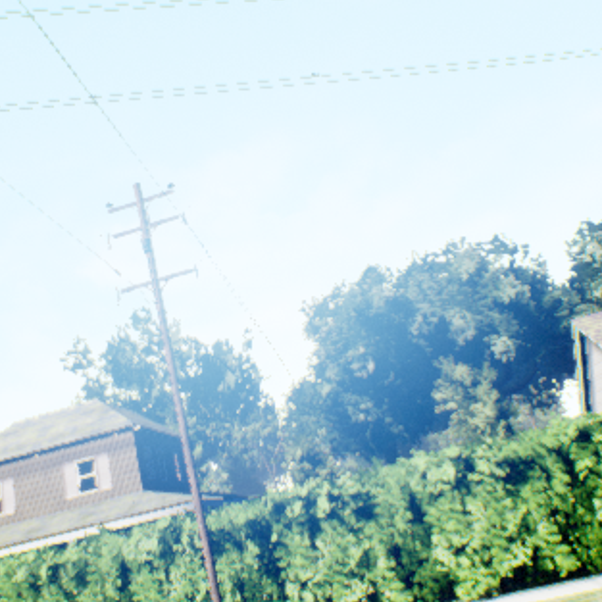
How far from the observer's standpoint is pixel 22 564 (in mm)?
17341

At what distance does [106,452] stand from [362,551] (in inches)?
689

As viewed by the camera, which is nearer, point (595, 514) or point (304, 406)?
point (595, 514)

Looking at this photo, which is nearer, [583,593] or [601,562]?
[583,593]

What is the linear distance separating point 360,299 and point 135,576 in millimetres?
47382

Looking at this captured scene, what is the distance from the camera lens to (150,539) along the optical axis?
15967mm

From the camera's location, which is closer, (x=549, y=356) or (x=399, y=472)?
(x=399, y=472)

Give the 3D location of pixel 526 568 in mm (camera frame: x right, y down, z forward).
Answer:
(4815, 5904, 15466)

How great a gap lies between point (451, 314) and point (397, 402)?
517 inches

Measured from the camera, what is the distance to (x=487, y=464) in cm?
1634

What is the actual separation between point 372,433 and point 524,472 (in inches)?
1915

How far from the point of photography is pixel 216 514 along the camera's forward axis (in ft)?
54.0

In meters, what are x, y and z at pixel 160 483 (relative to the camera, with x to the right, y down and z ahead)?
(-7.39, 9.23, 31.60)

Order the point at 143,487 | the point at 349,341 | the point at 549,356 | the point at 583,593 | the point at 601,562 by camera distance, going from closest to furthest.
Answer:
the point at 583,593 → the point at 601,562 → the point at 143,487 → the point at 349,341 → the point at 549,356

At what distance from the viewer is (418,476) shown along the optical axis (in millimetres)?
16072

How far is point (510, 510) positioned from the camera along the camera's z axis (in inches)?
612

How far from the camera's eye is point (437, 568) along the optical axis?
15402 mm

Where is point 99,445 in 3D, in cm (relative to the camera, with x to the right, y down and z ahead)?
(-998, 698, 2948)

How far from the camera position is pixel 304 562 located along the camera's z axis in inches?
613

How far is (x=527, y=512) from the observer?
15.7 meters

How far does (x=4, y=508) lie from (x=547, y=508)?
2458 cm

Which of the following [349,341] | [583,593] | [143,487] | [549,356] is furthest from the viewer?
[549,356]

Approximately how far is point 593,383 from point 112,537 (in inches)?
1003
